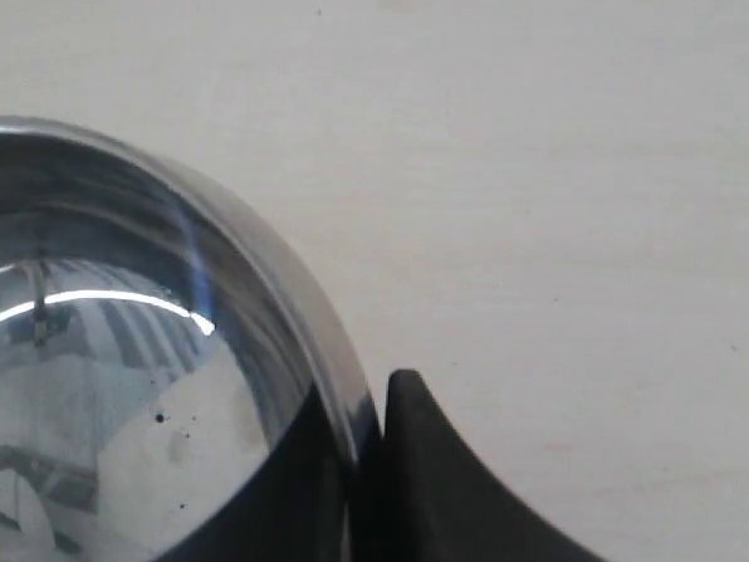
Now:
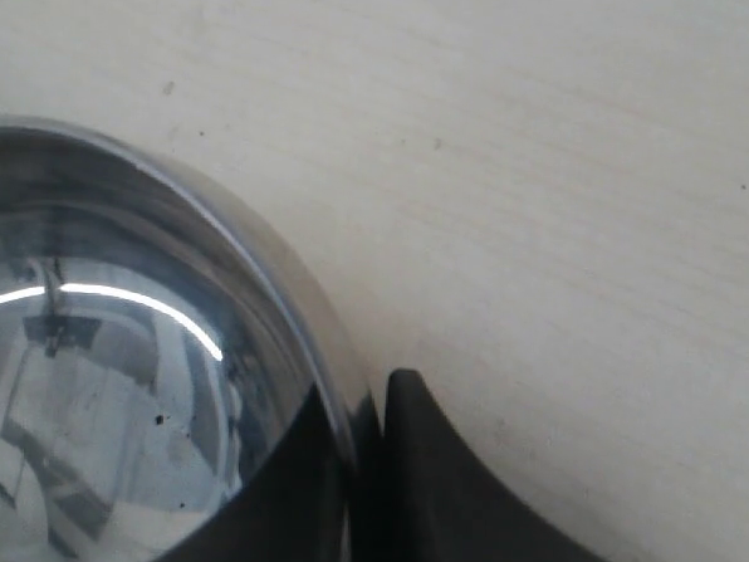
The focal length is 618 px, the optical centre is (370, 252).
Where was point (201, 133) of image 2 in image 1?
out of view
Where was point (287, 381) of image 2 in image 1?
moved
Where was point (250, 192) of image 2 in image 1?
out of view
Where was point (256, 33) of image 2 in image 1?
out of view
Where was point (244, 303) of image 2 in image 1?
moved
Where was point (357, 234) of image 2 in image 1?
out of view
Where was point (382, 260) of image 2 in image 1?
out of view
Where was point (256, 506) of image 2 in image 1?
on the gripper
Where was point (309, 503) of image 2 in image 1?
on the gripper
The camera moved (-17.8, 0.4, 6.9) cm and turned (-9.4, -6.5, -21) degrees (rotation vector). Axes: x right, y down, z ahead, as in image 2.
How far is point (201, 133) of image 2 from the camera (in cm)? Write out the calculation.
In image 1: out of view, so can't triangulate
Depth ~ 17.1 cm
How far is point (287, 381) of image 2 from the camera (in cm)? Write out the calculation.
In image 1: it moved, so can't triangulate
Depth ~ 14.5 cm
